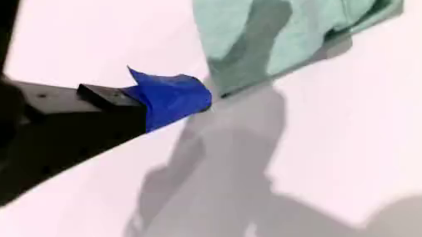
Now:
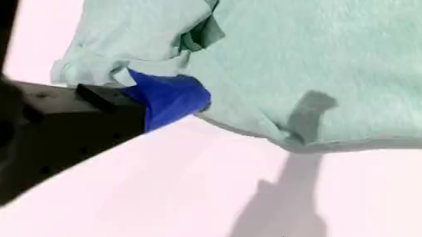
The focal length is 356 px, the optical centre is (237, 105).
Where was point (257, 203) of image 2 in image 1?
out of view
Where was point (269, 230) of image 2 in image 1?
out of view
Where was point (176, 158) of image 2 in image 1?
[413, 88]
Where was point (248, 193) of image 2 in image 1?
out of view
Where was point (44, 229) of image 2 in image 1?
[144, 163]
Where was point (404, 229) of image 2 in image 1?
out of view
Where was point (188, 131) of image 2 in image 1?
out of view
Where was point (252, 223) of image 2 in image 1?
out of view
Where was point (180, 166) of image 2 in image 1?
out of view
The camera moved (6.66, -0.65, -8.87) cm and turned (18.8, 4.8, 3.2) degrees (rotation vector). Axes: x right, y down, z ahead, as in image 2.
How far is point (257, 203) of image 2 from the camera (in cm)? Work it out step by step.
Same point in image 1: out of view, so can't triangulate
Estimated depth ≈ 14.7 cm
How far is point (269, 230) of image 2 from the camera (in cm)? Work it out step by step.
Same point in image 1: out of view, so can't triangulate
Estimated depth ≈ 14.1 cm
